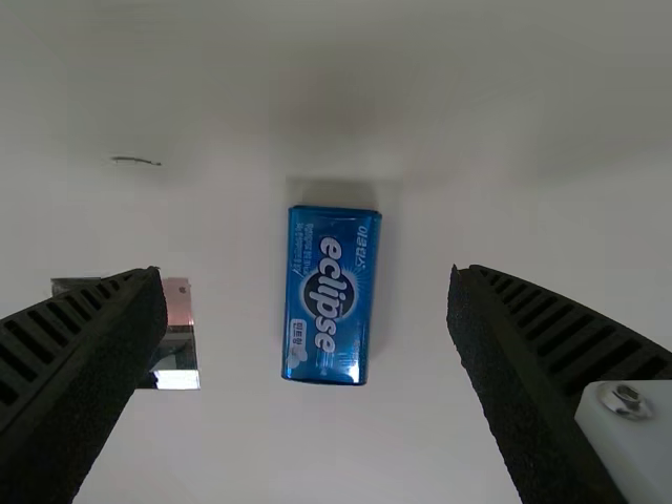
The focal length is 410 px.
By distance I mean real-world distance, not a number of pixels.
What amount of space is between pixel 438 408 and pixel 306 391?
0.224 ft

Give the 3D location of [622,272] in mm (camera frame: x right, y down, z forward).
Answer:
(135, 10, 193)

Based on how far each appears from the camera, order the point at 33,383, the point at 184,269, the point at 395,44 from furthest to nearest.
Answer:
the point at 184,269 > the point at 395,44 > the point at 33,383

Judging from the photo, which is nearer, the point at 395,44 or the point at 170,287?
the point at 395,44

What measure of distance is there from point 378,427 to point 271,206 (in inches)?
4.95

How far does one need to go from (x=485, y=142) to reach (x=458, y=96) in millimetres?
24

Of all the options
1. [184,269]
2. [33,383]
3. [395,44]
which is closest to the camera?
[33,383]

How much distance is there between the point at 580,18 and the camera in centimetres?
17.4

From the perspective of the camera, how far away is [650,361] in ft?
0.237

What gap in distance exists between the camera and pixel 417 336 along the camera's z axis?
20.3cm

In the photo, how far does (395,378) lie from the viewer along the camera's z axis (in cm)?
20.8

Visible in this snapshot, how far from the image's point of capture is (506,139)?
0.184 meters

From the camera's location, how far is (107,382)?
0.083m

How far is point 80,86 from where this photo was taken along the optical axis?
0.612 ft

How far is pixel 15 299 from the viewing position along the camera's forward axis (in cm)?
20.7

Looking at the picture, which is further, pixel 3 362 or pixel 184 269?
pixel 184 269

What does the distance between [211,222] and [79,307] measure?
0.354 ft

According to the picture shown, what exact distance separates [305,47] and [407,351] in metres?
0.150

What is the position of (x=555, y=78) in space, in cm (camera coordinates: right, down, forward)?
(9.6, -7.6, 17.9)

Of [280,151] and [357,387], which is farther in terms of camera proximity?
[357,387]

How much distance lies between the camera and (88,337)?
82mm

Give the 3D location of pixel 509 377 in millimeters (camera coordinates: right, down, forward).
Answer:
(32, 24, 77)

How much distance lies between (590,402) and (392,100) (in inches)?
5.97
